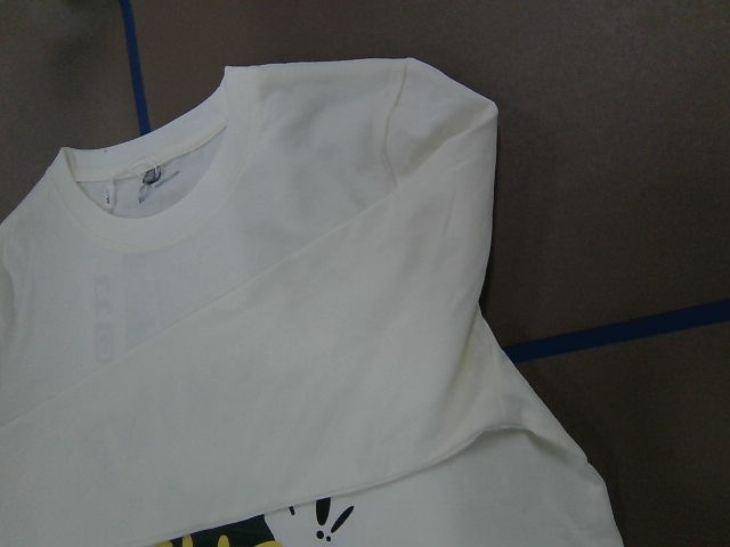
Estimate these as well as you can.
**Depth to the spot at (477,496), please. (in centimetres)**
29.1

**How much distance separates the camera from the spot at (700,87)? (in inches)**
10.5

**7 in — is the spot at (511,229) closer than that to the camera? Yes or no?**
No.

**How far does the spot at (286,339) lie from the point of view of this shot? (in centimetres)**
34.4

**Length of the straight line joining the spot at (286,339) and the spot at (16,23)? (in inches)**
15.5

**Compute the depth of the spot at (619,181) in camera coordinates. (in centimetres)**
27.7

